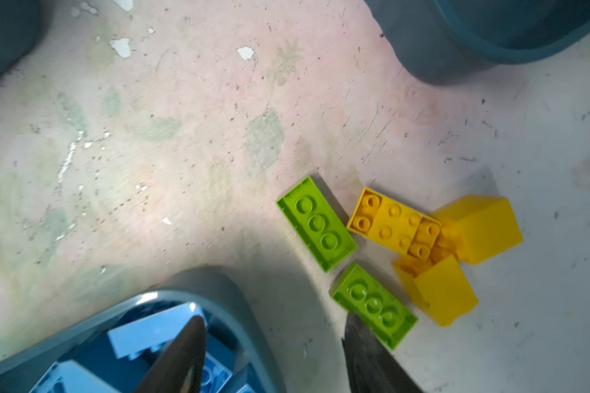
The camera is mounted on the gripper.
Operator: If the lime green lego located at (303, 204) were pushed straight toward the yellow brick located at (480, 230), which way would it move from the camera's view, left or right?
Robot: right
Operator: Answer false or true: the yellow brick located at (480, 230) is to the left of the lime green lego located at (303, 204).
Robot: false
